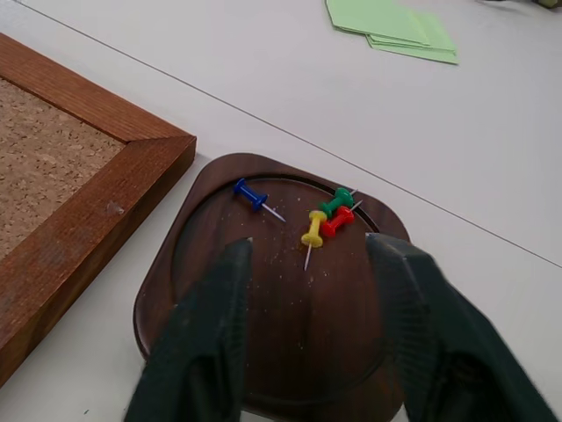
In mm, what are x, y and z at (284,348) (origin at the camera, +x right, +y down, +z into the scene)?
(3, 46, 116)

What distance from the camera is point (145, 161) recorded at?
0.135 meters

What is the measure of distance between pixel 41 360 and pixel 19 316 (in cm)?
1.6

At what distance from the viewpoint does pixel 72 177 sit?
0.124 meters

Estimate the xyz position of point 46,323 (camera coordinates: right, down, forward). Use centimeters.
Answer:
(-6.9, 3.4, 10.4)

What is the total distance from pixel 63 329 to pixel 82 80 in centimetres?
10.6

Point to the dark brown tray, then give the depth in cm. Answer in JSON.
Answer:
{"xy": [283, 316], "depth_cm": 12.2}

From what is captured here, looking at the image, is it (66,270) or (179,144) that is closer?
(66,270)

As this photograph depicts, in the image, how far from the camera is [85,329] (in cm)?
10.8

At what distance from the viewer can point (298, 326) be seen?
0.399ft

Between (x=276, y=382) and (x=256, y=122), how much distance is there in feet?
0.424

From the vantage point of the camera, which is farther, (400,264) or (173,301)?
(173,301)

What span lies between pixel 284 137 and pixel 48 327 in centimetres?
13.4

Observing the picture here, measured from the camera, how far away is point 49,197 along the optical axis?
117 millimetres

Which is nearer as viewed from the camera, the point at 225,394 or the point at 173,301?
the point at 225,394

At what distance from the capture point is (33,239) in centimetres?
10.7

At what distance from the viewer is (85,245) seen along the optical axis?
110mm

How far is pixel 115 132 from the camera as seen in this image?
13.9 cm
